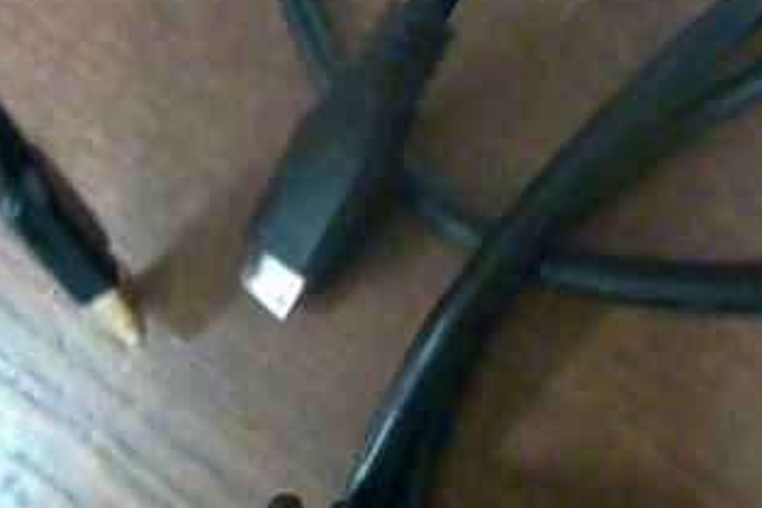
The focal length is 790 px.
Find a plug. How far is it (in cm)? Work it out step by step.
Pixel: (329, 190)
Edges: (271, 309), (419, 13)
Size in pixels = √((419 − 271)² + (309 − 13)²) = 331 px
Actual size ≈ 4.4 cm
Depth = focal length × actual size ÷ size in pixels = 790 × 4.4 ÷ 331 = 10.5 cm
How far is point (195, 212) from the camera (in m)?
0.123
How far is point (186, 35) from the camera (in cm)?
13.0
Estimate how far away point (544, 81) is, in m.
0.112
